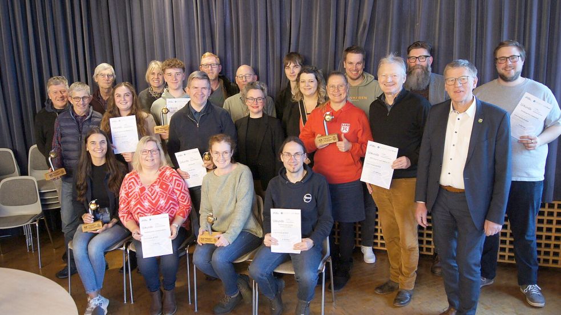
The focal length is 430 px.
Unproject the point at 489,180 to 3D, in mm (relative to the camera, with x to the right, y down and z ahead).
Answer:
(1218, 133, 2504)

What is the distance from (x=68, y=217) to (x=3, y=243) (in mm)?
1808

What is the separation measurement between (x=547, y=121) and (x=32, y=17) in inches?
215

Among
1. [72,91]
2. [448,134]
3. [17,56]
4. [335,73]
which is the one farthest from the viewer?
[17,56]

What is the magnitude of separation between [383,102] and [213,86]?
77.5 inches

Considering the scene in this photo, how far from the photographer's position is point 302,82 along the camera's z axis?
3.50 metres

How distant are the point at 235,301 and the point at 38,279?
4.42 feet

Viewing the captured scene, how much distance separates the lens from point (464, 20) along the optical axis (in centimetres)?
366

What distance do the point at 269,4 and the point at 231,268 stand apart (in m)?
2.67

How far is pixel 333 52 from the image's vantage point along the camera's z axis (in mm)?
4133

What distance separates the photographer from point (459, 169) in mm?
2562

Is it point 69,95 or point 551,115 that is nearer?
point 551,115

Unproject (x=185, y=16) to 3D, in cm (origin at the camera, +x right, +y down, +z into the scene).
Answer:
(-104, -155, 470)

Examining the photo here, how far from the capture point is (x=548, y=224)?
379cm

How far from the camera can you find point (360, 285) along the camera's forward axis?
359 centimetres

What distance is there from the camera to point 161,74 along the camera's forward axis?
14.1 ft

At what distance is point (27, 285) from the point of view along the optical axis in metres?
2.47

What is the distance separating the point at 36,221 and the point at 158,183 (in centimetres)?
182

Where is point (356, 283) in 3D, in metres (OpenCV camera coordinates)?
(0.64, 1.06, 3.62)

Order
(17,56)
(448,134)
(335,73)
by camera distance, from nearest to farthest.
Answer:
1. (448,134)
2. (335,73)
3. (17,56)

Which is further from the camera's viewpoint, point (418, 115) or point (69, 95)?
point (69, 95)

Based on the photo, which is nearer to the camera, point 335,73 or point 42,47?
point 335,73

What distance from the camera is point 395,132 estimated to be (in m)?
2.99
